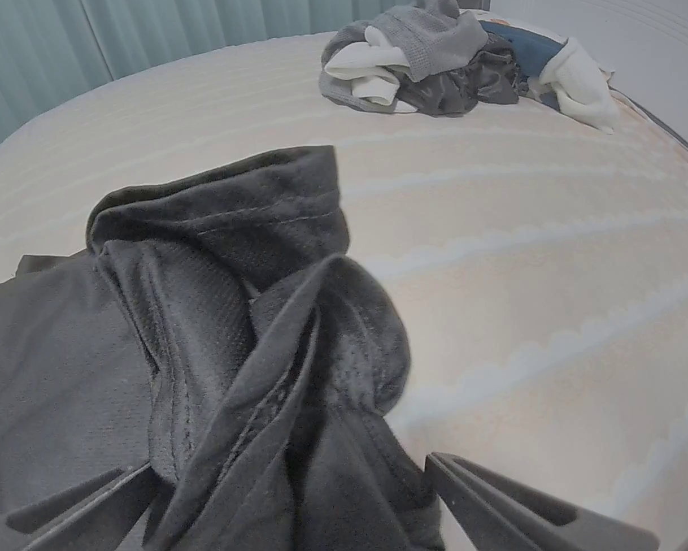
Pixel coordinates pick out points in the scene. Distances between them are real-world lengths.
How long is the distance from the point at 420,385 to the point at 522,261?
10.9cm

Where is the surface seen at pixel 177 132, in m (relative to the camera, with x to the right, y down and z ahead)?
(-0.195, -0.183, 0.309)

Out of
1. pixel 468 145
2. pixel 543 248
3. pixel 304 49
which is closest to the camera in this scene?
pixel 543 248

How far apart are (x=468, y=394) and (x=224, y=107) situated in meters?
0.423

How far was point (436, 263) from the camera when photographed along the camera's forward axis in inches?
6.67

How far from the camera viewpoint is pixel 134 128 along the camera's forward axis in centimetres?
34.7

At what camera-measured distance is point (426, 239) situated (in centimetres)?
18.2

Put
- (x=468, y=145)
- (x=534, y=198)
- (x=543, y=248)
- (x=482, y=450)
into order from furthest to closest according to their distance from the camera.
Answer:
(x=468, y=145) > (x=534, y=198) > (x=543, y=248) > (x=482, y=450)

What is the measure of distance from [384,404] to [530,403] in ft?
0.228

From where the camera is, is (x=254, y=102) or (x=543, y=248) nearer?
(x=543, y=248)

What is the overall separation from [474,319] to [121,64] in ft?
5.784

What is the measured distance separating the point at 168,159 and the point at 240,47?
3.006 feet

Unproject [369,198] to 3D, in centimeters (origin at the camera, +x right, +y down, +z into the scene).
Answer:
(1.9, -5.4, 20.8)

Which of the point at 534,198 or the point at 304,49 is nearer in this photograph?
the point at 534,198

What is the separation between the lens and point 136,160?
0.874ft

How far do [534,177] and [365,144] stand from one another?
6.03 inches

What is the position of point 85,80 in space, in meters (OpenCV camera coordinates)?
(-1.216, -1.052, 0.978)

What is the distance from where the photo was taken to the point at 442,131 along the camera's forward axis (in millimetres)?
291

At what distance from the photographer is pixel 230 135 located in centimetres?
28.5

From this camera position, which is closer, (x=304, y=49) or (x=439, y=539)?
(x=439, y=539)

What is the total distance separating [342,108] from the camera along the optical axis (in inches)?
12.94

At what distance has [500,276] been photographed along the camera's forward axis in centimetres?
16.5

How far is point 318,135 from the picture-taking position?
275 mm
